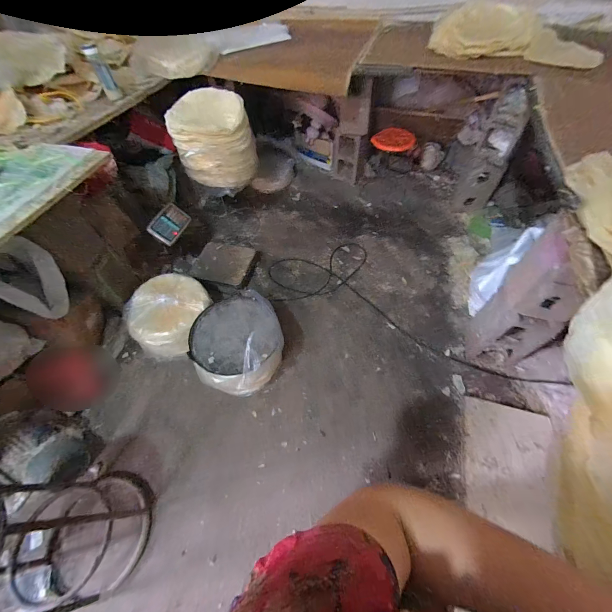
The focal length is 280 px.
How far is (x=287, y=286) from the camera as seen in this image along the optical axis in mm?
1683

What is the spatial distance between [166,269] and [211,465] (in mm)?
1172

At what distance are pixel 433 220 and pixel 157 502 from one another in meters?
2.169

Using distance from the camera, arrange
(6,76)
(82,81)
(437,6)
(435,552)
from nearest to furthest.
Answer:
(435,552)
(6,76)
(82,81)
(437,6)

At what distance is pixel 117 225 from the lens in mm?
1479

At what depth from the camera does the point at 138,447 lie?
1232mm

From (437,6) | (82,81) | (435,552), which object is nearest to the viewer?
(435,552)

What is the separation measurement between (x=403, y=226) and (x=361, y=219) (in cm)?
29.7

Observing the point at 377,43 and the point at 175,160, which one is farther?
the point at 175,160

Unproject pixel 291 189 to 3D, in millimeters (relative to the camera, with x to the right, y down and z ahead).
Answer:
(-116, -901, 2154)

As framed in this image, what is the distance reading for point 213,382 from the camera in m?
1.165

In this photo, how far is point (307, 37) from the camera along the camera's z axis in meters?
1.688

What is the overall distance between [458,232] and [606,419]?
1.811 meters

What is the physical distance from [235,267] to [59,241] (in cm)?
80.1

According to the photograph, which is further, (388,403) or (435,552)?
(388,403)

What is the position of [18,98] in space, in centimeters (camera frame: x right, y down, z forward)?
(-117.1, -84.7, 113.5)

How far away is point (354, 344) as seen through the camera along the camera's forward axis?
145.2 centimetres

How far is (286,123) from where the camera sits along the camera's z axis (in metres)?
2.106

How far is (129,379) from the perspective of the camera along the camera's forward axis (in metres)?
1.362

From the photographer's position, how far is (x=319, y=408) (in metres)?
1.287

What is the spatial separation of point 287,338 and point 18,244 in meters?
1.126

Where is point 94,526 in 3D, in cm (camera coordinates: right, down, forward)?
(-81.9, 85.7, 108.1)

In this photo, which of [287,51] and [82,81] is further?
[287,51]
